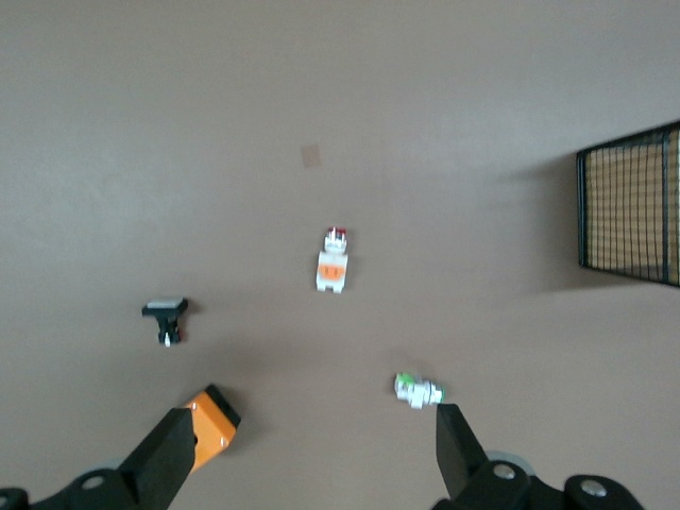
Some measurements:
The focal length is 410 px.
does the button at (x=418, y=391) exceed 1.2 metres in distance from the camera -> no
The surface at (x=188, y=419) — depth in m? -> 0.146 metres
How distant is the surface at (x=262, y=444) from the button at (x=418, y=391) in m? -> 0.239 metres
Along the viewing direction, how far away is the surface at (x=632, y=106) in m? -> 0.531 metres
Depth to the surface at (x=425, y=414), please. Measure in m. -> 0.583 metres
